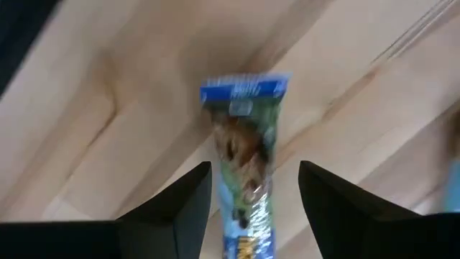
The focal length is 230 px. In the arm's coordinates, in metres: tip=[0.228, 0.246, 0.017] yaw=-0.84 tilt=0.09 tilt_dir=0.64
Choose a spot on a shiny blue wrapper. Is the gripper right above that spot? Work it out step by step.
Shiny blue wrapper: pixel (244, 129)
Where the gripper would land: (252, 159)
Gap right in the image ≈ -0.004 m
Gap up in the image ≈ 0.016 m
Image right, in the arm's axes = (cos(yaw), sin(yaw)) = (cos(-0.84), sin(-0.84)) = (0.667, -0.745)
Image up, in the arm's axes = (-sin(yaw), cos(yaw)) = (0.745, 0.667)
Move = gap right × image right + gap up × image up = -0.004 × (0.667, -0.745) + 0.016 × (0.745, 0.667) = (0.009, 0.014) m
New position = tip + move = (0.228, 0.246) + (0.009, 0.014) = (0.237, 0.260) m
Length of the move = √(0.009² + 0.014²) = 0.017 m
Lined up (within 0.02 m)? 0.017 < 0.02, so yes
